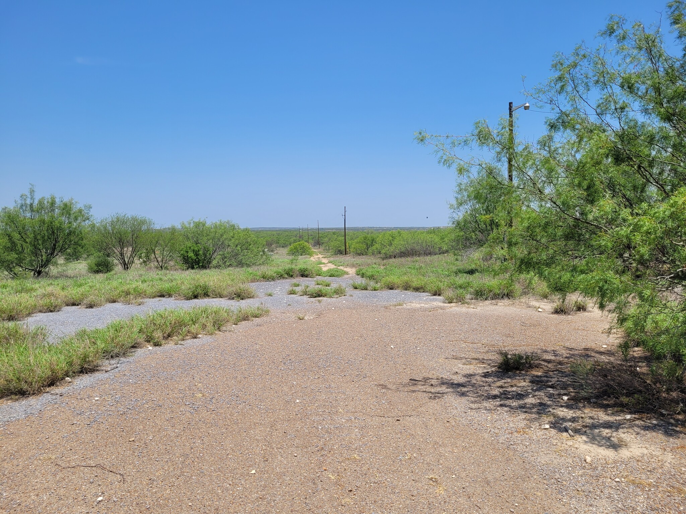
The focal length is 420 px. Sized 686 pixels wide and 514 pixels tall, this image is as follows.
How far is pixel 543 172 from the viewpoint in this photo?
15.9ft

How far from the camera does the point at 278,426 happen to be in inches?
165

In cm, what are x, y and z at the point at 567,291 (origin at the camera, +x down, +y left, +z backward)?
(39, -248, -459)

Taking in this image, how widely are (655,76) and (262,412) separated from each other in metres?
5.63

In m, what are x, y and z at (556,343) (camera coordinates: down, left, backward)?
(1.57, -3.89, -7.57)

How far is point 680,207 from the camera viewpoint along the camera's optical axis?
3234 millimetres

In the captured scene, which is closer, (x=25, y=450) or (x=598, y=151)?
(x=25, y=450)

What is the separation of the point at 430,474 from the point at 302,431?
1328 millimetres

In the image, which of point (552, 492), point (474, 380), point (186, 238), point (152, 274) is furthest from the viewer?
point (186, 238)

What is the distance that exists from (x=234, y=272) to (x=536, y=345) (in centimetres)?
1613

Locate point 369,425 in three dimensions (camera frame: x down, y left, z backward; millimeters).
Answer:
(1711, -267, -4223)

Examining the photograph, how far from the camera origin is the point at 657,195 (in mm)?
4395

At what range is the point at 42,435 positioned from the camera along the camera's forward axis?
394 cm

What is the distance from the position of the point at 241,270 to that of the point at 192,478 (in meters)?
19.7

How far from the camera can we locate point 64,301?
1236cm

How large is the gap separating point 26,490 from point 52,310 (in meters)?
10.3

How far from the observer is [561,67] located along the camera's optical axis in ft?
17.2

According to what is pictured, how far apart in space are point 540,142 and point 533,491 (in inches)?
153

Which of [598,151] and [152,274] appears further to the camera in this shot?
[152,274]

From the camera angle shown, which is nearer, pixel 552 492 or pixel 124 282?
pixel 552 492

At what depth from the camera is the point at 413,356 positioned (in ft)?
22.5

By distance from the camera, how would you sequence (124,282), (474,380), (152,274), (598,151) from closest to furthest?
(598,151) → (474,380) → (124,282) → (152,274)

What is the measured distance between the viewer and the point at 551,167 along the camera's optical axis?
4.68m
